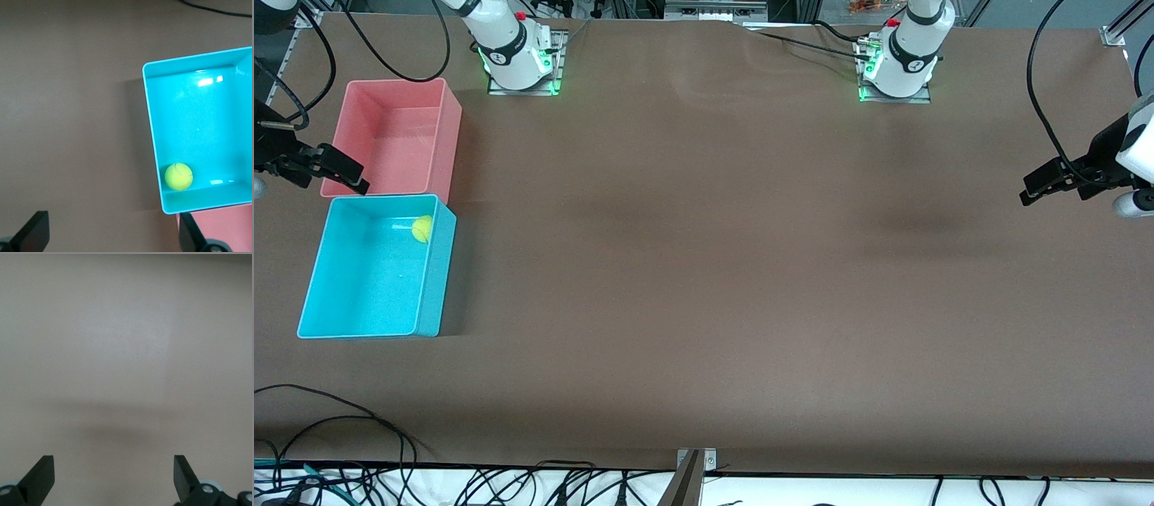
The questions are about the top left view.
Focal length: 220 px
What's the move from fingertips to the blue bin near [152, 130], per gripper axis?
2.3 in to the right, 1.5 in up and 11.9 in forward, gripper frame.
